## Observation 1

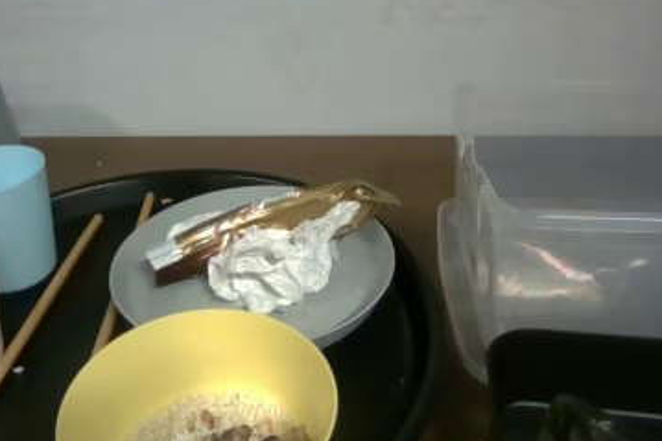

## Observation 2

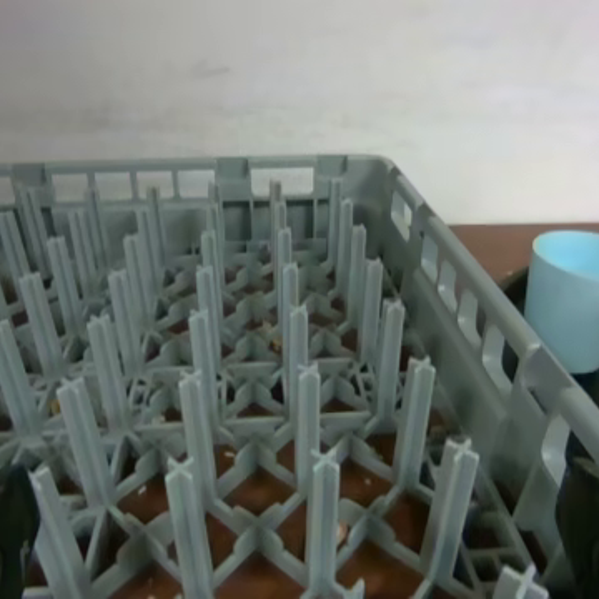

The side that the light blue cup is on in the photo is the right.
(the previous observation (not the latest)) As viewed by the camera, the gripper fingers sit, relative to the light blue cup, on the right.
